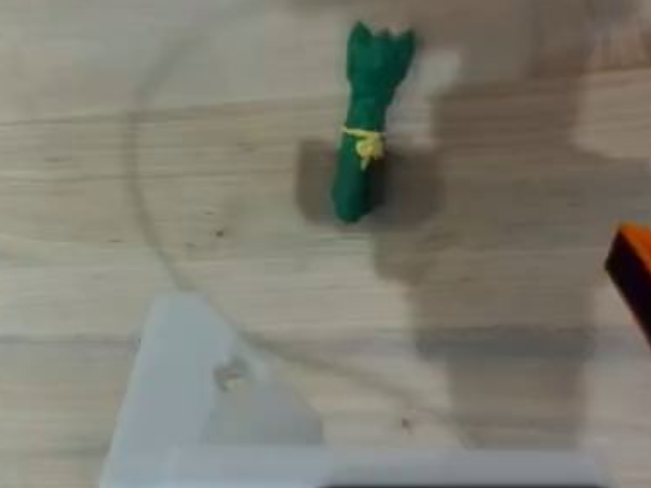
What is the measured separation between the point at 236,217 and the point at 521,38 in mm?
183

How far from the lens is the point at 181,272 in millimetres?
380

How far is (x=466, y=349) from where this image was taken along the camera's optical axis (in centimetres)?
36.5

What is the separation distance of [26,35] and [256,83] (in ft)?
0.461

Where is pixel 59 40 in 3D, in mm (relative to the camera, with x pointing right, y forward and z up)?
(-154, 356, 118)

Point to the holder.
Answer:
(200, 418)

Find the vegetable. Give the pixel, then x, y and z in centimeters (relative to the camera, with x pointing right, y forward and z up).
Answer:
(368,122), at (2.2, 32.1, 6.2)

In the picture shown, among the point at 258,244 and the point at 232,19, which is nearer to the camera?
the point at 232,19

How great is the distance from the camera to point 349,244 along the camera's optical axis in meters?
0.359

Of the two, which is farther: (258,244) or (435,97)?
(258,244)

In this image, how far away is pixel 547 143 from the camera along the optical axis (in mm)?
329

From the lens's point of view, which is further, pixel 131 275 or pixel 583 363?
pixel 131 275

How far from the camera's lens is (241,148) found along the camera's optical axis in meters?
0.355

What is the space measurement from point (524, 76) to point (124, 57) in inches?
8.67

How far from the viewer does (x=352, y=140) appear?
321 mm

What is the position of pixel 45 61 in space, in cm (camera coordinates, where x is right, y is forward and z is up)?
(-16.4, 36.0, 10.7)

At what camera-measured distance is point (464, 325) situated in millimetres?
361

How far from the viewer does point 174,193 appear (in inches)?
14.46

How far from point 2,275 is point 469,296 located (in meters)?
0.293
